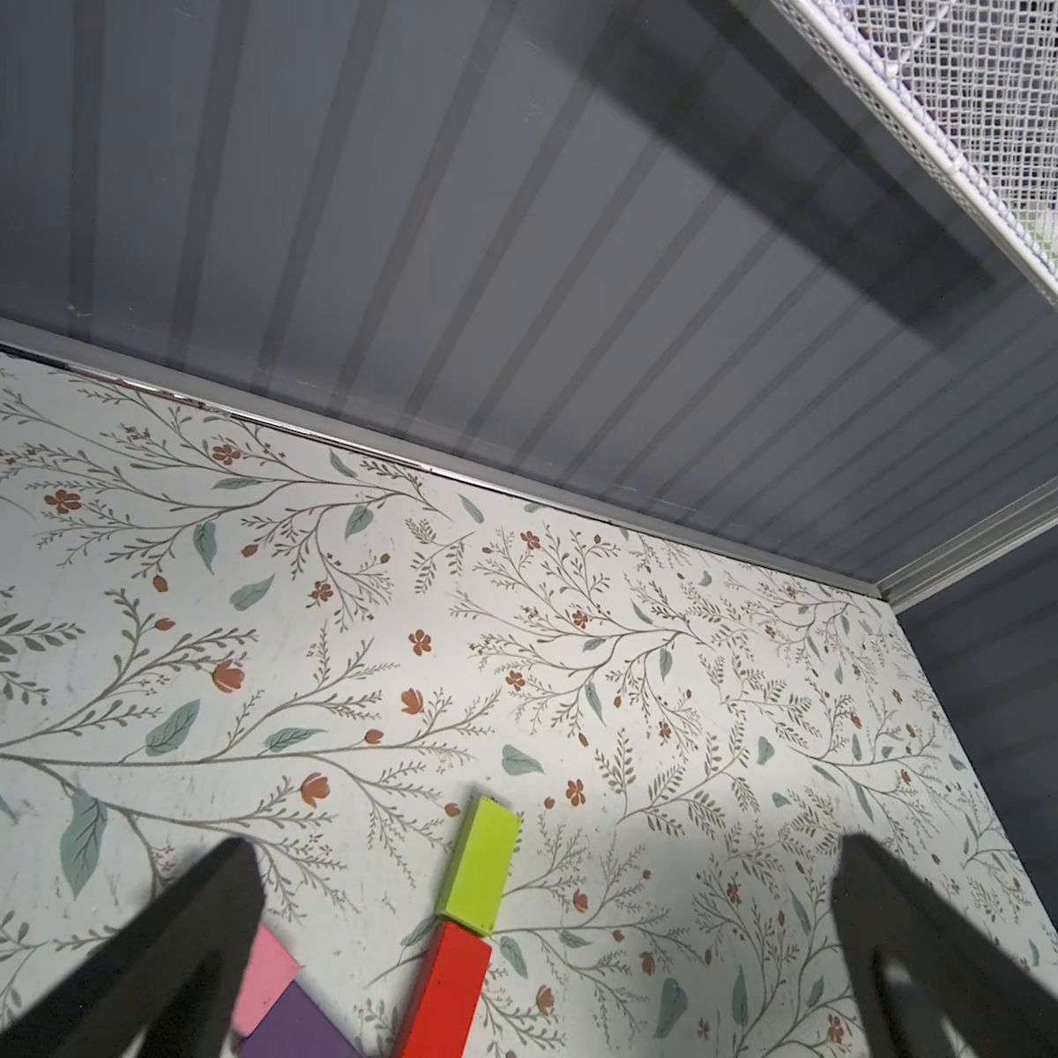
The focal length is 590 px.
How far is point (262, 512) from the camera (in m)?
0.39
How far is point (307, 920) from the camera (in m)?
0.28
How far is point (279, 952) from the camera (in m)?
0.26
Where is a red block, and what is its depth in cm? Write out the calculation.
Location: (458, 957)
Edge pixels: (414, 987), (476, 1006)
Span in the image = √((476 − 414)² + (1006 − 987)²) = 65 px
Real span ≈ 3.3 cm
Depth = focal length × real span ÷ span in the image = 590 × 3.3 ÷ 65 = 30.0 cm
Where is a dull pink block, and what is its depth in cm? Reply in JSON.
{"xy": [270, 975], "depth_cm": 25.4}
